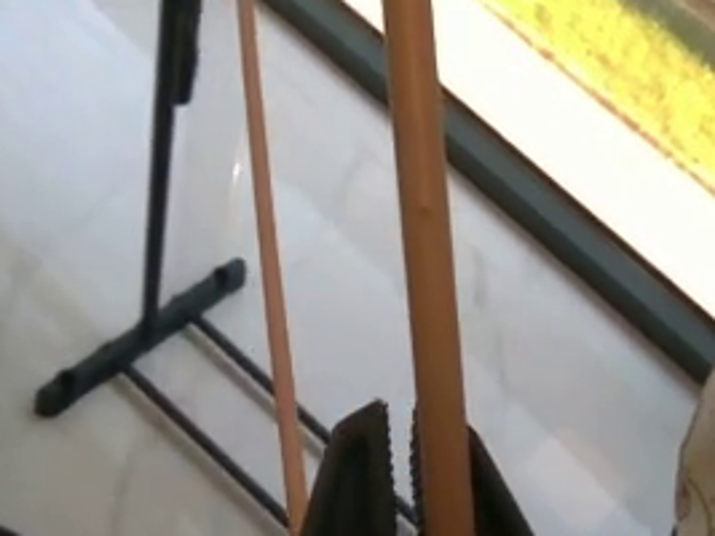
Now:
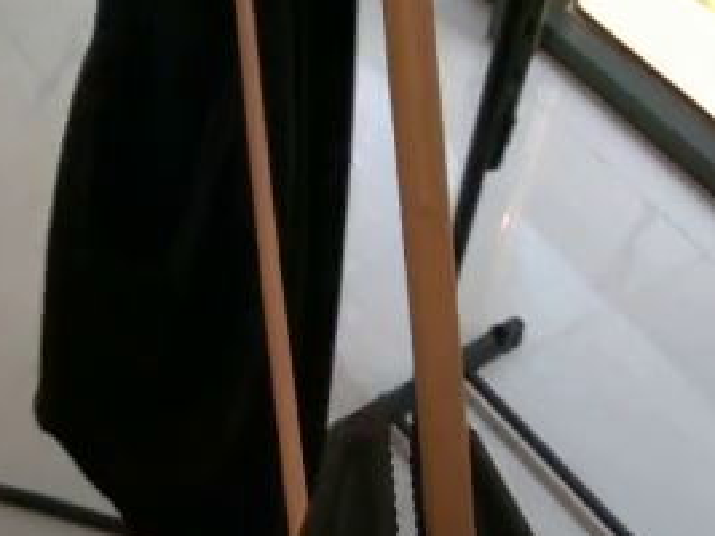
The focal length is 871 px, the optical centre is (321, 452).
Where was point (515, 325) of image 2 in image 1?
[237, 267]
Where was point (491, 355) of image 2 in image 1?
[215, 297]
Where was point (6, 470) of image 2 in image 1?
out of view
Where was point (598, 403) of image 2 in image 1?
[324, 337]
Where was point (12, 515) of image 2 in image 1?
out of view
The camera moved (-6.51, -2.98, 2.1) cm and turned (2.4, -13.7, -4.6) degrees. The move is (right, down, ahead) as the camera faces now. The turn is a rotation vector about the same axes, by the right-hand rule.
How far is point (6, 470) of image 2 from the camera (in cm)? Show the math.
In image 1: out of view, so can't triangulate
Depth by eye ~ 104.5 cm
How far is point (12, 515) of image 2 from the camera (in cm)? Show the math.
In image 1: out of view, so can't triangulate
Depth by eye ~ 103.1 cm
